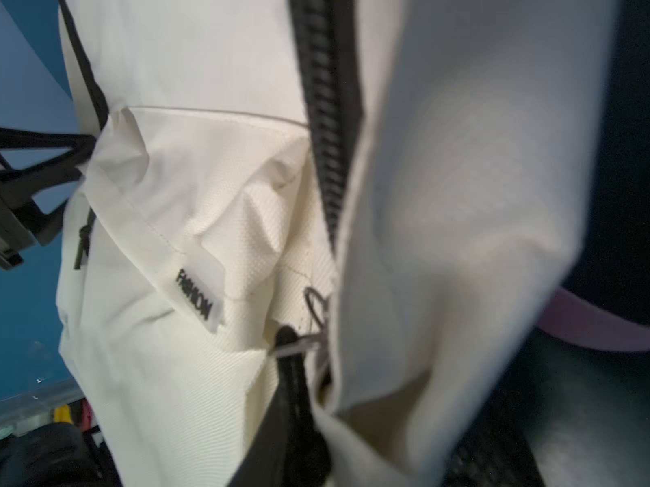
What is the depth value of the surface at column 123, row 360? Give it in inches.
7.0 inches.
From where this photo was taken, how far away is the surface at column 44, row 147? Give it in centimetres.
19.1 centimetres.
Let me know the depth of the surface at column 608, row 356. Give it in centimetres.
9.6 centimetres.
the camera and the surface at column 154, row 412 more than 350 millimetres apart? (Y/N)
N.
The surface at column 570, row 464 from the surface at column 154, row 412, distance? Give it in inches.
7.5 inches.
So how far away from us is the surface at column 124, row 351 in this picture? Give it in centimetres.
17.8 centimetres.
